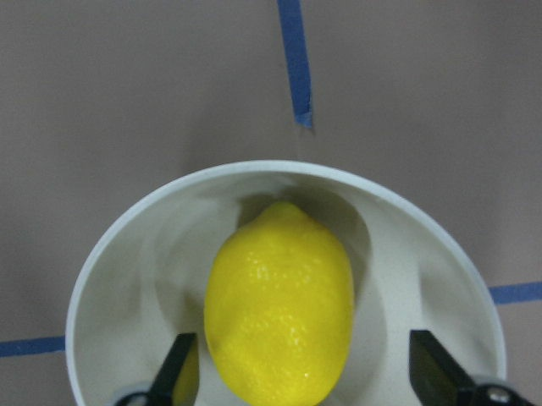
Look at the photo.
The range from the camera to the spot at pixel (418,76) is 0.177 meters.
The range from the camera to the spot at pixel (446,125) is 0.181 meters.
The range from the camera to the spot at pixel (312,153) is 0.190 meters.
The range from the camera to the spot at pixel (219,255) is 0.170 meters.
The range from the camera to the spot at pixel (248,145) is 0.192 meters.
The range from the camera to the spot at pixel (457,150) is 0.183 meters.
